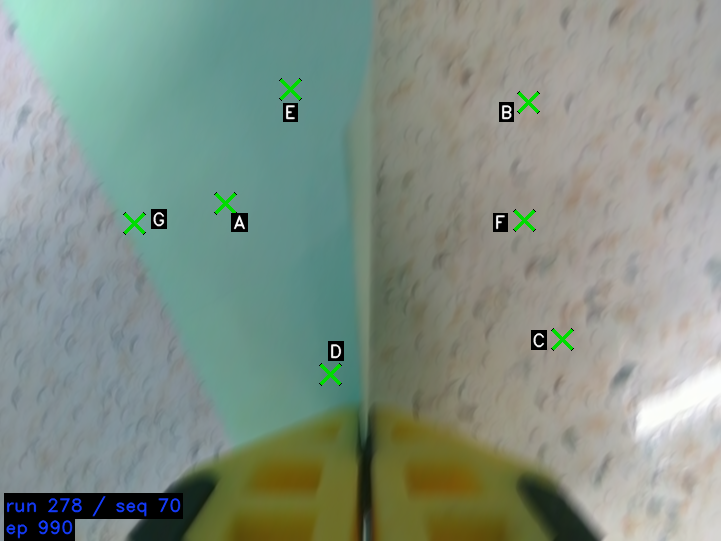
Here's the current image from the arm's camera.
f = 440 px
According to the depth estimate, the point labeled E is 104 mm from the camera.
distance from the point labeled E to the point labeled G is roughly 62 mm
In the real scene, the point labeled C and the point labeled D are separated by 54 mm, point to point.
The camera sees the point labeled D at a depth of 109 mm.
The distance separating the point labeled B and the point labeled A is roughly 75 mm.
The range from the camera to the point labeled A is 112 mm.
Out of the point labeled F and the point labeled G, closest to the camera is the point labeled F.
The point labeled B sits 93 mm from the camera.
